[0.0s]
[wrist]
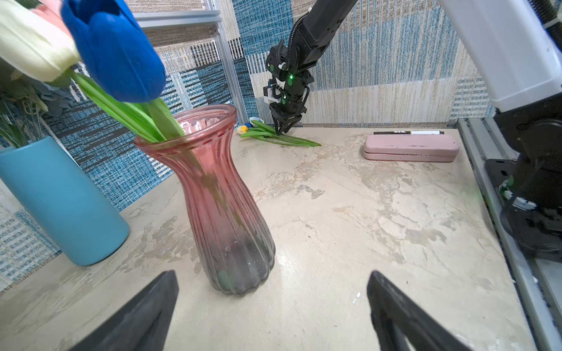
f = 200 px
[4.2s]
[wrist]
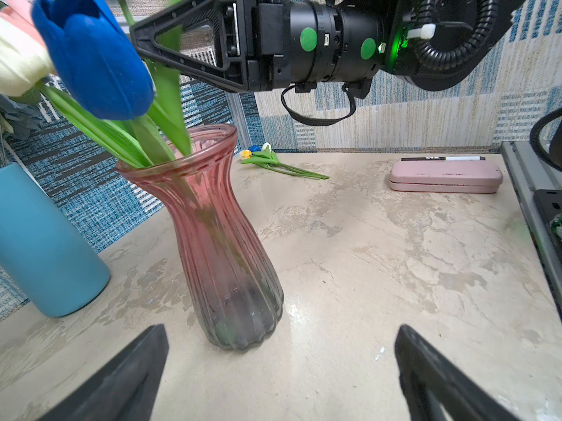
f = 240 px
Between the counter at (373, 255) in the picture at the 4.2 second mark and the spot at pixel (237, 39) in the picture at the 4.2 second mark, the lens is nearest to the spot at pixel (237, 39) in the picture at the 4.2 second mark.
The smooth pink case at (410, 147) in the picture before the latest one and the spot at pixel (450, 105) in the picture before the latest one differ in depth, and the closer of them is the smooth pink case at (410, 147) in the picture before the latest one.
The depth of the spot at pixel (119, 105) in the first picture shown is 15.7 centimeters.
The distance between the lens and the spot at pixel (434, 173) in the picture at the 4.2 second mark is 43.3 centimeters.
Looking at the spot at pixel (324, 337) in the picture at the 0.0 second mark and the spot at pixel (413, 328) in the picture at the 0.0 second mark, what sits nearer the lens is the spot at pixel (413, 328) in the picture at the 0.0 second mark.
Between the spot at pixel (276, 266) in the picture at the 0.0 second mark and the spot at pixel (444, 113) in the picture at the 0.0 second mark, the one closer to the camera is the spot at pixel (276, 266) in the picture at the 0.0 second mark.
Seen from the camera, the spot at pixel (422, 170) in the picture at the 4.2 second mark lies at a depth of 44.8 centimeters.
